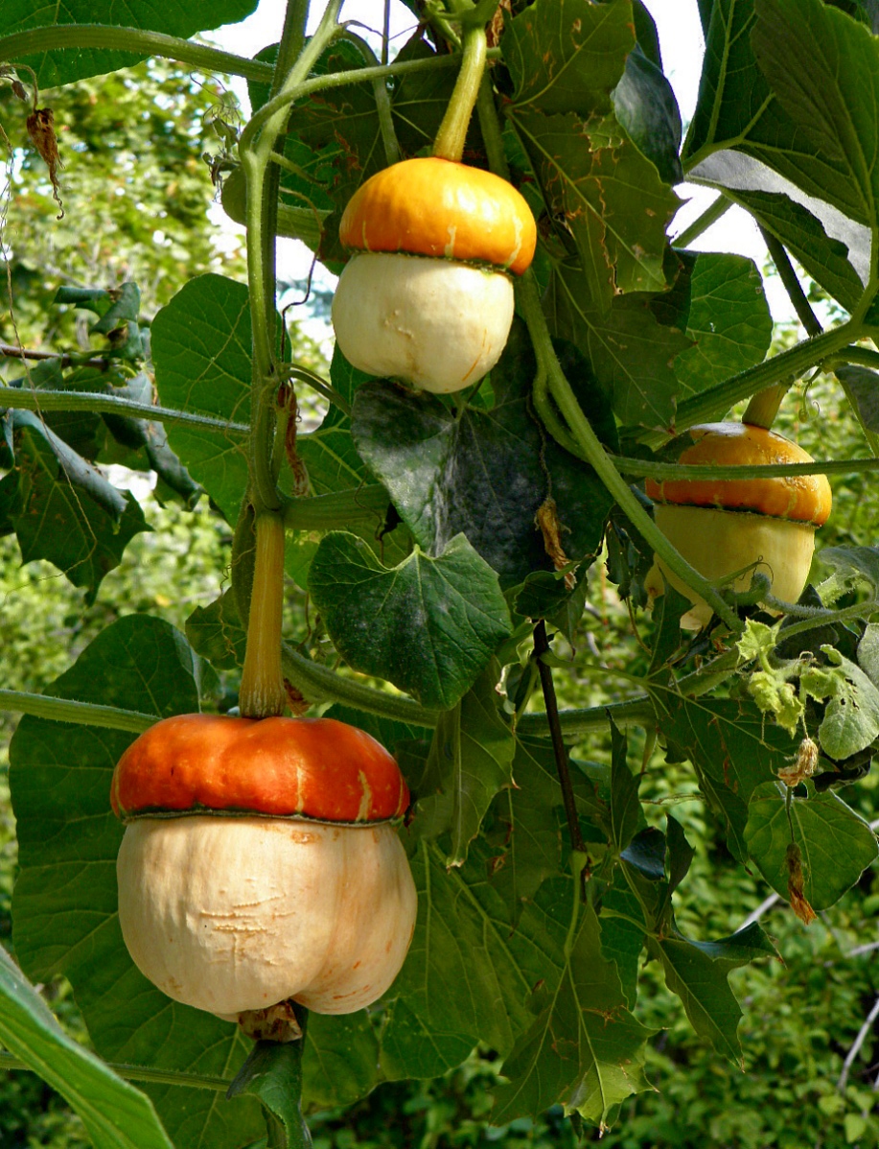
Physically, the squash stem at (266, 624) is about 8.9 centimetres in length.
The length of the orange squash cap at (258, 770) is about 11.6 centimetres.
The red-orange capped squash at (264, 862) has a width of 13.1 centimetres.
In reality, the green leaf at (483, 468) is 11.6 centimetres wide.
